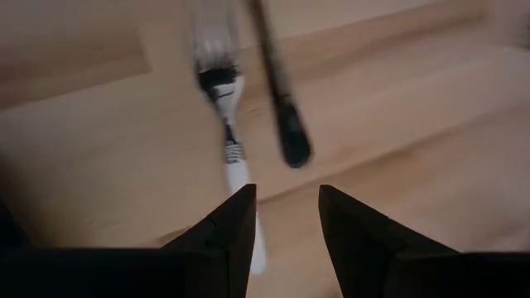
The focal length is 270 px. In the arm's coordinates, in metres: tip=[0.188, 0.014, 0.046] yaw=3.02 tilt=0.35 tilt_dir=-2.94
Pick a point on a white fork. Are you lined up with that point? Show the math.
White fork: at (228, 132)
Spot straight below the gripper: (251, 160)
Offset right in the image ~ -0.014 m
Offset up in the image ~ 0.018 m
Image right, in the arm's axes = (cos(yaw), sin(yaw)) = (cos(3.02), sin(3.02)) = (-0.993, 0.121)
Image up, in the arm's axes = (-sin(yaw), cos(yaw)) = (-0.121, -0.993)
Move = offset right * image right + offset up * image up = -0.014 * (-0.993, 0.121) + 0.018 * (-0.121, -0.993) = (0.012, -0.020) m
Goal = tip + move = (0.188, 0.014) + (0.012, -0.020) = (0.200, -0.006) m
Distance to move = sqrt(0.012**2 + (-0.020)**2) = 0.023 m
Lined up (within 0.02 m)? 0.023 >= 0.02, so no
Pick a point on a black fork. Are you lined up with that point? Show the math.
Black fork: at (278, 98)
Spot straight below the gripper: (251, 160)
Offset right in the image ~ 0.016 m
Offset up in the image ~ 0.037 m
Image right, in the arm's axes = (cos(yaw), sin(yaw)) = (cos(3.02), sin(3.02)) = (-0.993, 0.121)
Image up, in the arm's axes = (-sin(yaw), cos(yaw)) = (-0.121, -0.993)
Move = offset right * image right + offset up * image up = 0.016 * (-0.993, 0.121) + 0.037 * (-0.121, -0.993) = (-0.020, -0.035) m
Goal = tip + move = (0.188, 0.014) + (-0.020, -0.035) = (0.168, -0.021) m
Distance to move = sqrt((-0.020)**2 + (-0.035)**2) = 0.040 m
Lined up (within 0.02 m)? 0.040 >= 0.02, so no
